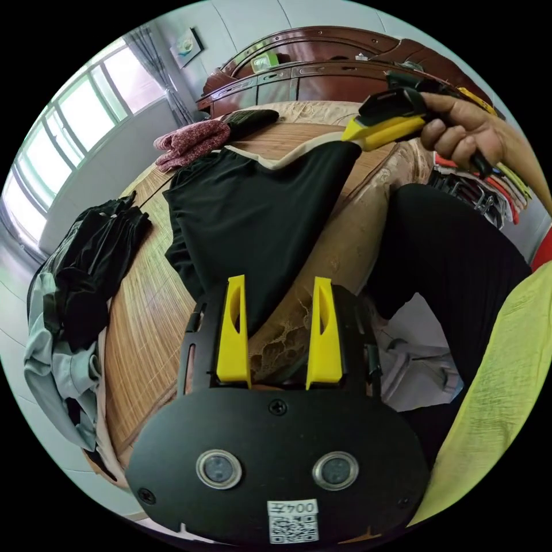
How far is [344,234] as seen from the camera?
0.819 ft

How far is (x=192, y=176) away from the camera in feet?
1.328

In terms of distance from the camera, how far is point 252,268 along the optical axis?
9.34 inches

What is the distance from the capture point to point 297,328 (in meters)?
0.236

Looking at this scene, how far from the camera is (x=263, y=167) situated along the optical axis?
30.6 cm

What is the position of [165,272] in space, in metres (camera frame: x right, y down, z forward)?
(-0.245, -0.018, 0.304)

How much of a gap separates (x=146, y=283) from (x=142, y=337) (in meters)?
0.131

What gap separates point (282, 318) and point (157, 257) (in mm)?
349

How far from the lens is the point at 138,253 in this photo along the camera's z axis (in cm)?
38.6

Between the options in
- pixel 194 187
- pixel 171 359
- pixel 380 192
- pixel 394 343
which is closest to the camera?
pixel 171 359

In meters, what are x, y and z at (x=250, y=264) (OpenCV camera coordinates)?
(-0.042, -0.025, 0.241)

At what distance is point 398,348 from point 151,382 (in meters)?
0.848

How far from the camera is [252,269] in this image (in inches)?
9.31

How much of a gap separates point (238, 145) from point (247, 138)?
0.090 meters

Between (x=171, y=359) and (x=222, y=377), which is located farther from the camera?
(x=171, y=359)

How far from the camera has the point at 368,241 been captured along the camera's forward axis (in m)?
0.278

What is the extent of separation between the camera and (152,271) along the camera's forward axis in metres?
0.324

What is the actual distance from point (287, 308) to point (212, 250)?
162 mm

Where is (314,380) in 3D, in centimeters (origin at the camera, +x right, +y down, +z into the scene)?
(1.5, 4.3, 6.2)

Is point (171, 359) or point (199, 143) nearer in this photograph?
point (171, 359)

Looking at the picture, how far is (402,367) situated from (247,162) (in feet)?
2.702

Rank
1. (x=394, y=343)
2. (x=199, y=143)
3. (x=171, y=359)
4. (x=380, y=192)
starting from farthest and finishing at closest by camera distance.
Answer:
(x=394, y=343), (x=199, y=143), (x=380, y=192), (x=171, y=359)

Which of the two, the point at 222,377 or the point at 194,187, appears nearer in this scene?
the point at 222,377
